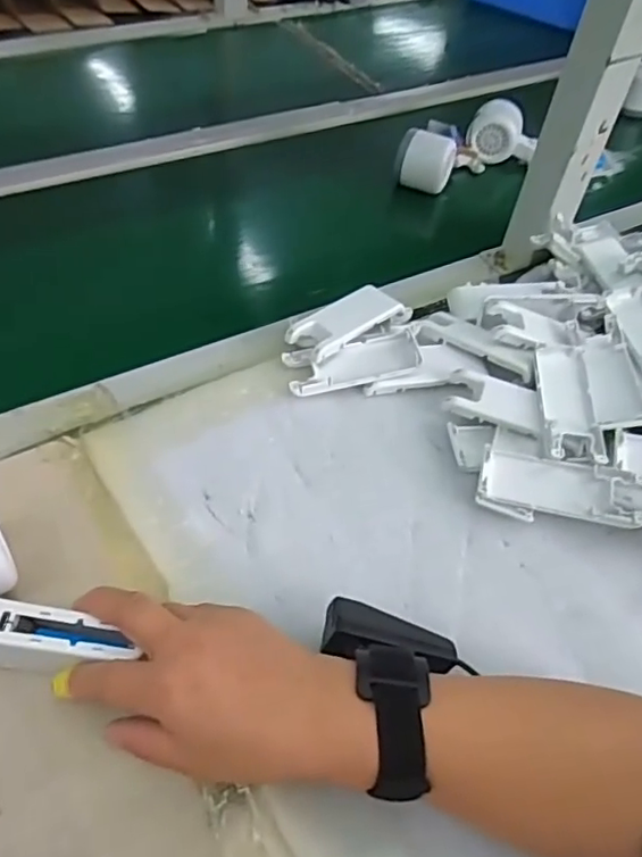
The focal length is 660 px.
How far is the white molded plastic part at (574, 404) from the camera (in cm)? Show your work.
Endpoints: (553, 346), (577, 457)
Physical size ≈ 8.4 cm
Size in pixels = √((577 - 553)² + (457 - 346)²) = 114 px
Depth = focal length · physical size / size in pixels = 660 · 8.4 / 114 = 48.6 cm
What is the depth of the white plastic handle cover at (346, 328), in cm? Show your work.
Endpoints: (284, 360), (402, 303)
Physical size ≈ 10.7 cm
Size in pixels = √((402 - 284)² + (360 - 303)²) = 131 px
Depth = focal length · physical size / size in pixels = 660 · 10.7 / 131 = 53.9 cm
